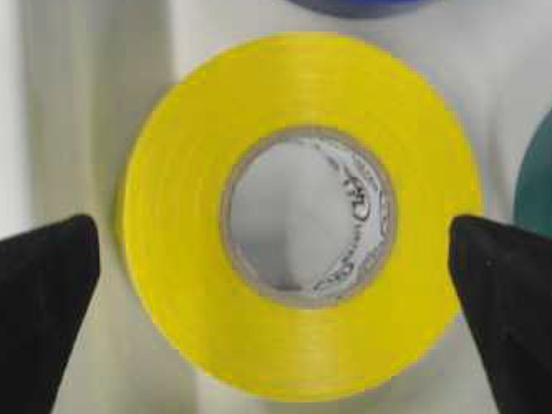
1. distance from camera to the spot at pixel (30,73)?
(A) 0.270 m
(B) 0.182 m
B
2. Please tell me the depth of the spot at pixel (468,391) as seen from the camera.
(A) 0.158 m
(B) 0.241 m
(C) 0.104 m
B
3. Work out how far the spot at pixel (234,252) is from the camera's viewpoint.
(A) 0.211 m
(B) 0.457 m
A
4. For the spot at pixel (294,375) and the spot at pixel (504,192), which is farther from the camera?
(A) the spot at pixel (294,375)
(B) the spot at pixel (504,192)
B
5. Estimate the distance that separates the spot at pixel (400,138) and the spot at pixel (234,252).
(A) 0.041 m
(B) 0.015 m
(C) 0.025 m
A
